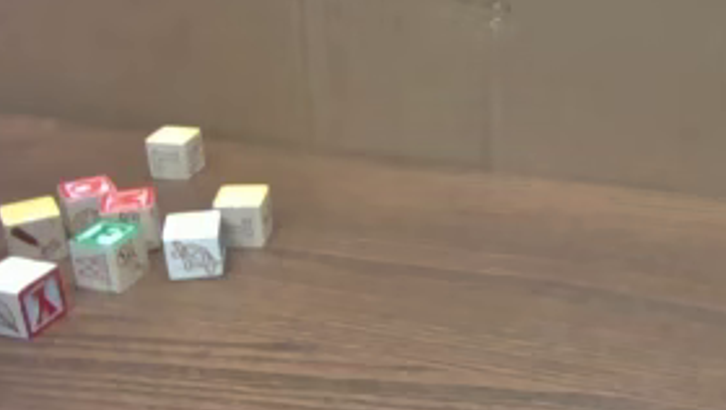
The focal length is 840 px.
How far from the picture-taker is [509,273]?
0.500 meters

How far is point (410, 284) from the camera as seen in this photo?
49.9 centimetres

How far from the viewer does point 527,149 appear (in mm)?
626

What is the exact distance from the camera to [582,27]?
0.574m

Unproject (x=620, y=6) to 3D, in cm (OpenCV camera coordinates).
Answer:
(17.7, -13.7, 55.7)

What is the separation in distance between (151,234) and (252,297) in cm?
7.9

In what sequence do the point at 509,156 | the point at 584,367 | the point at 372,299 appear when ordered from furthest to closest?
the point at 509,156 → the point at 372,299 → the point at 584,367

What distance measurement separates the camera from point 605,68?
1.899 feet

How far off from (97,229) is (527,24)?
0.310 metres

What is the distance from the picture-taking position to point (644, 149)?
0.589 meters

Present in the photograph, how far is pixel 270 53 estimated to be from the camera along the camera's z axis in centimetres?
68.5

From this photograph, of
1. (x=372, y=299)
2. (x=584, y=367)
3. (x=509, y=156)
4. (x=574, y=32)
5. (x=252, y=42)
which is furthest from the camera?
(x=252, y=42)

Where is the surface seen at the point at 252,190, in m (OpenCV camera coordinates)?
(-0.066, -0.009, 0.553)

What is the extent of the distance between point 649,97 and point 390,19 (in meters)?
0.199

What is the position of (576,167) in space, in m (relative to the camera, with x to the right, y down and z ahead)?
(0.161, -0.028, 0.616)

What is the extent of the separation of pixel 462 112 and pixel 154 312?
0.271m

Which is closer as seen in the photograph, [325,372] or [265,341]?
[325,372]

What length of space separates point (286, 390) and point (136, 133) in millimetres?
394

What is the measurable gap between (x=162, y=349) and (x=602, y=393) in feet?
0.740

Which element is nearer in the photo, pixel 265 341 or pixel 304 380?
pixel 304 380

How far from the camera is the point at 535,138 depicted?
62.1 cm

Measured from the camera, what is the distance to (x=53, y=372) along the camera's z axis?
1.466ft

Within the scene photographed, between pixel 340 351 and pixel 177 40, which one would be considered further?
pixel 177 40
